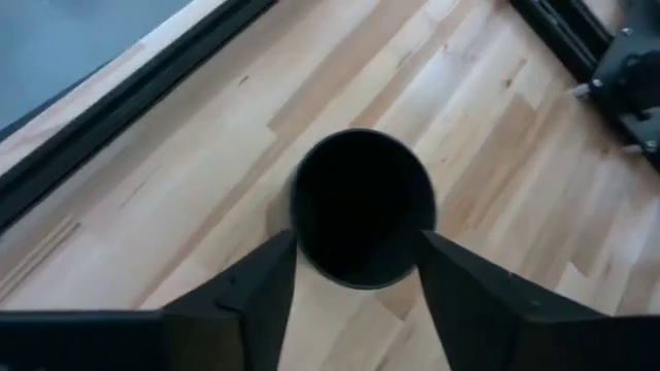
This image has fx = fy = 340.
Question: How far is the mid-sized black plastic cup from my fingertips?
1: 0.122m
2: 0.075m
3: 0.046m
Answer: 1: 0.122m

